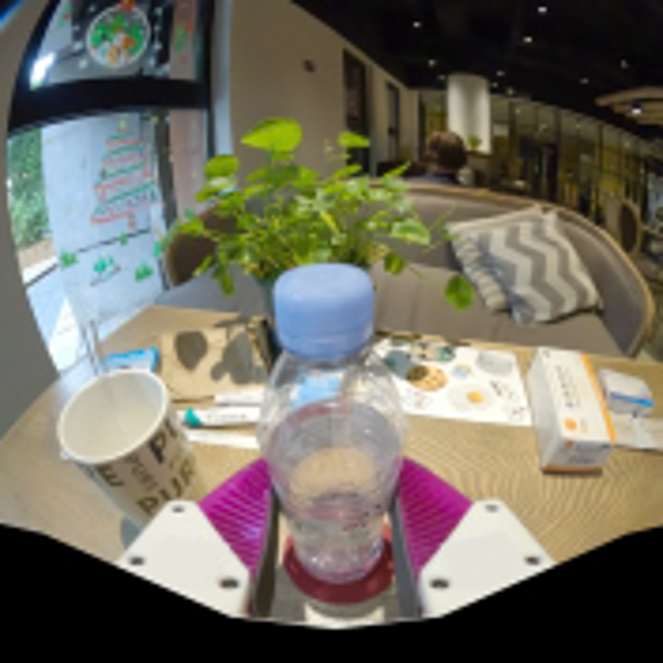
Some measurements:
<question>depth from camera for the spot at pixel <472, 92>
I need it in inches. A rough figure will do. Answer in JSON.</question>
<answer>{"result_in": 140}</answer>
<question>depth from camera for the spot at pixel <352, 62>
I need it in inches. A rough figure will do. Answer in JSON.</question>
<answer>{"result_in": 119}</answer>
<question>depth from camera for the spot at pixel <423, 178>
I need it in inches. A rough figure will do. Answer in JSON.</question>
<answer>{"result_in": 56}</answer>
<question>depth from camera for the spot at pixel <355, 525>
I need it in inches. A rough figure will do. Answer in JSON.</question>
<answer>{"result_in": 5}</answer>
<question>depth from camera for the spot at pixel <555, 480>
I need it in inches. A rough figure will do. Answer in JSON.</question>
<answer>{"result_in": 10}</answer>
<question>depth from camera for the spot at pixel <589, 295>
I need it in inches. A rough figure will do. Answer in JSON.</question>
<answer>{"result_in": 35}</answer>
